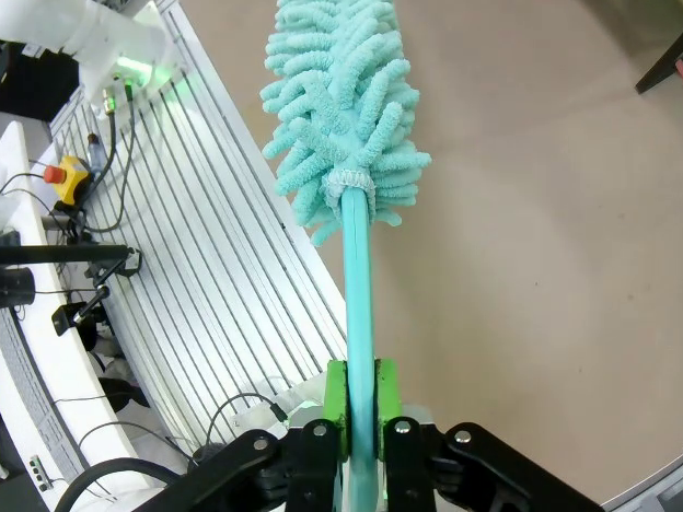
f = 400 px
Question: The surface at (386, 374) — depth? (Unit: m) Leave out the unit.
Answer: 0.129

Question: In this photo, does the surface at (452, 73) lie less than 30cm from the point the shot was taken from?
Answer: No

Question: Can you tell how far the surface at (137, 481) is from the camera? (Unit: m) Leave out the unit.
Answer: 0.579

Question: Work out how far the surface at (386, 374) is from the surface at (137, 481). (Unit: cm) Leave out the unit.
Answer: 70.8

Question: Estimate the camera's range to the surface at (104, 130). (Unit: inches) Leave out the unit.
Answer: 26.9

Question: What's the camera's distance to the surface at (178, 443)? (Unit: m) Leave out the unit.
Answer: 0.669

